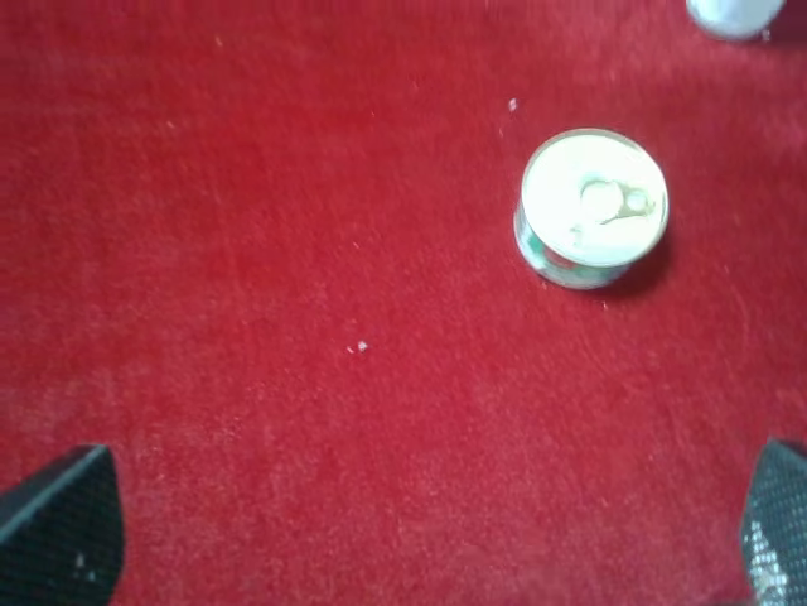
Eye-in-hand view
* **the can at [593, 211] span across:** 72 millimeters
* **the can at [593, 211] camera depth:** 340 millimeters
